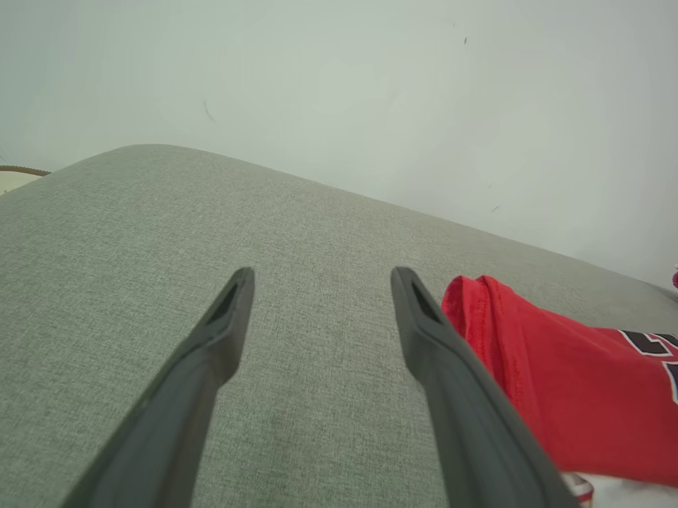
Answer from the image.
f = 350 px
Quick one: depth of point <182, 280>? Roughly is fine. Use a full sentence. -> From the lens, point <182, 280> is about 23 cm away.
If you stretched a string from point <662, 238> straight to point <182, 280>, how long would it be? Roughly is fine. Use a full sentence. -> The Euclidean distance from point <662, 238> to point <182, 280> measures 86 cm.
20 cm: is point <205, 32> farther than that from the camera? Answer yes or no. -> Yes
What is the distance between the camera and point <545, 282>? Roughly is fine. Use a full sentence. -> Point <545, 282> is at a depth of 39 cm.
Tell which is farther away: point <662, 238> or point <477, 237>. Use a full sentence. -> Depth comparison of point <662, 238> and point <477, 237>: the farther is point <662, 238>.
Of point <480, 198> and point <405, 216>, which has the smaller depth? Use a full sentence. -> Looking at point <480, 198> and point <405, 216>, what sits nearer the lens is point <405, 216>.
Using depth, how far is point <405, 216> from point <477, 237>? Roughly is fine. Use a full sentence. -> Going straight from point <405, 216> to point <477, 237> covers 10 cm.
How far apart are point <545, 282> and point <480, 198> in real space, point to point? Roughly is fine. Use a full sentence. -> As the crow flies, point <545, 282> to point <480, 198> is 30 cm.
